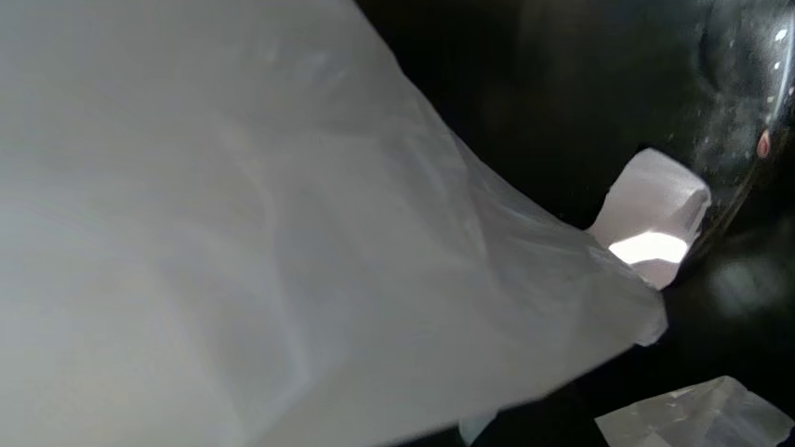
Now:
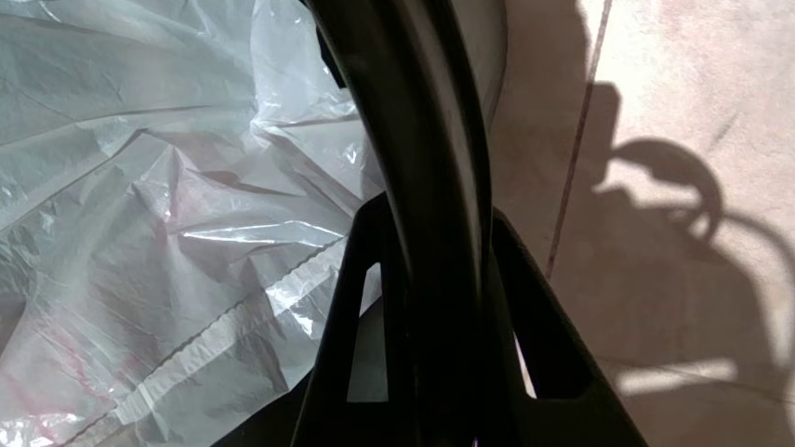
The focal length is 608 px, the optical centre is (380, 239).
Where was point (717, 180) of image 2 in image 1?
out of view
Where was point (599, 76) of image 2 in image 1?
out of view
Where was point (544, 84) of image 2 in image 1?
out of view
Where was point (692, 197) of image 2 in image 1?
out of view
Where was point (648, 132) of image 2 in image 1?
out of view
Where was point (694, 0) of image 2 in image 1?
out of view
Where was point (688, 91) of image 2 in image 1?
out of view
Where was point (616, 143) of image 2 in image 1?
out of view
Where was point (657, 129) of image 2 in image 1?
out of view
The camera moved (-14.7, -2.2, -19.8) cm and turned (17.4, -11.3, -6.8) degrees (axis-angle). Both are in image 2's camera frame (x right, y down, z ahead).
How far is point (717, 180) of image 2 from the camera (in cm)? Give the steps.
Match in image 1: out of view, so can't triangulate
Depth by eye ≈ 32.7 cm
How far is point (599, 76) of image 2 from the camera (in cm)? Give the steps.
Match in image 1: out of view, so can't triangulate
Depth by eye ≈ 32.5 cm
